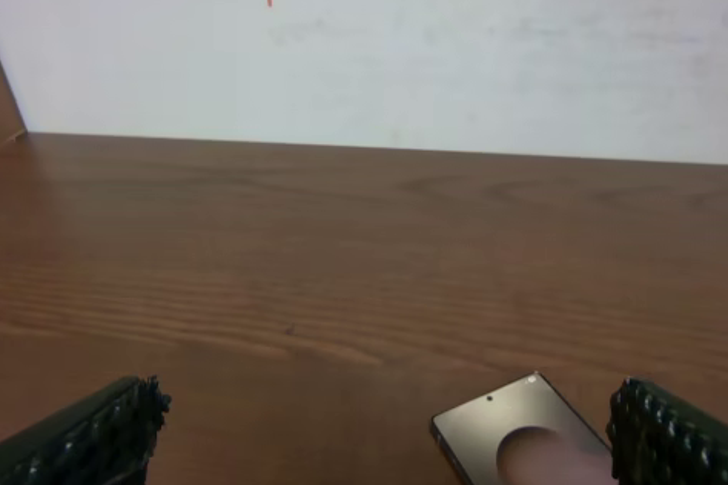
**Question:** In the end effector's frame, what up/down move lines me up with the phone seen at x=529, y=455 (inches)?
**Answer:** Down 6 in.

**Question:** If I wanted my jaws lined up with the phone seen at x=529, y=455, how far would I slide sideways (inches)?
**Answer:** Right 3 in.

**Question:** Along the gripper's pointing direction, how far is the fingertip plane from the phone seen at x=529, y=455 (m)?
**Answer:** Around 0.11 m.

